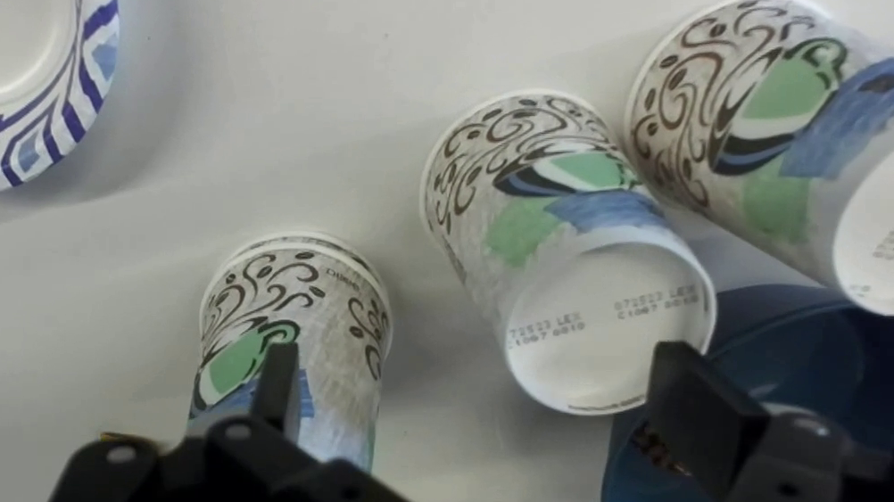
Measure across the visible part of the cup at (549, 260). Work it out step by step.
Actual size ≈ 5.9 cm
Endpoints: (480, 308), (647, 194)
Size in pixels = sqrt((647 - 480)^2 + (308 - 194)^2) = 202 px
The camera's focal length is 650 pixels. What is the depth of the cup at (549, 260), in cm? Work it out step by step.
Distance from the camera = focal length * actual size / size in pixels = 650 * 5.9 / 202 = 19.0 cm
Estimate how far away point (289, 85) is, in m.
0.263
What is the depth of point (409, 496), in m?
0.382
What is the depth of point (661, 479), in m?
0.355
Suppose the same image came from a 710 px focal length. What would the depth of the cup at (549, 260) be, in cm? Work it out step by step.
Distance from the camera = focal length * actual size / size in pixels = 710 * 5.9 / 202 = 20.7 cm
